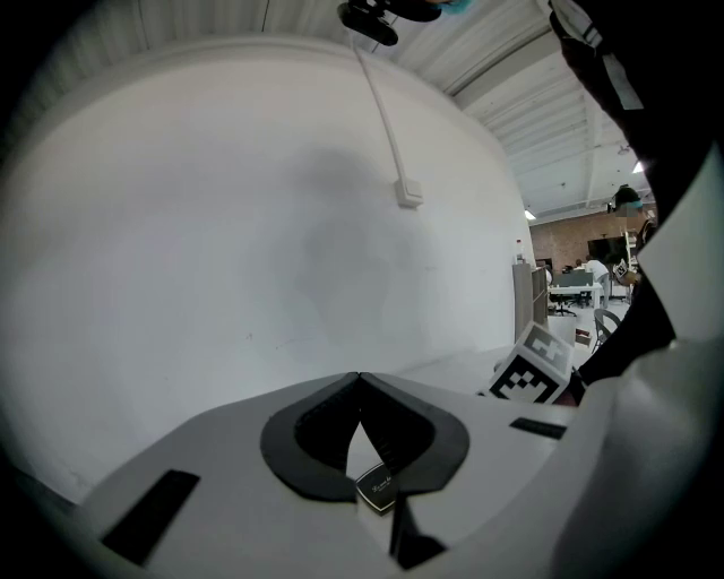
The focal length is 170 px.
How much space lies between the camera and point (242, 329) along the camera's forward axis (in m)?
0.339

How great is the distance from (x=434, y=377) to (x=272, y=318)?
1.628 ft

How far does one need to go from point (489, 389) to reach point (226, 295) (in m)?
0.479

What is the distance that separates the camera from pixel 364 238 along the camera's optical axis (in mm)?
471

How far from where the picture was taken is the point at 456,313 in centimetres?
65.0

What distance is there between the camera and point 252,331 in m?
0.349

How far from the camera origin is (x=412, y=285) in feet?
1.785

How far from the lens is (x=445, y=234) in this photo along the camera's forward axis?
628 millimetres

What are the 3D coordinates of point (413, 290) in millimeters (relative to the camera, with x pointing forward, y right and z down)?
(547, 170, 1)

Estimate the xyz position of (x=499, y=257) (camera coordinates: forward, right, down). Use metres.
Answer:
(0.871, 0.843, -0.199)

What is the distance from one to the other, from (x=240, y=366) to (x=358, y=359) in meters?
0.304

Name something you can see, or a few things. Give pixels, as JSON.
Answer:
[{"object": "compact", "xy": [379, 490]}]

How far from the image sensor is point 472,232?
72.7 centimetres

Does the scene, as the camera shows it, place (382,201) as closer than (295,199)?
No

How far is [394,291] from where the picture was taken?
0.512 metres

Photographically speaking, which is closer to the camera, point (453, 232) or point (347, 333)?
point (347, 333)

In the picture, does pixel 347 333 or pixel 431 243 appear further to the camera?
pixel 431 243

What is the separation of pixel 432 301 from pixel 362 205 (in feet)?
1.319
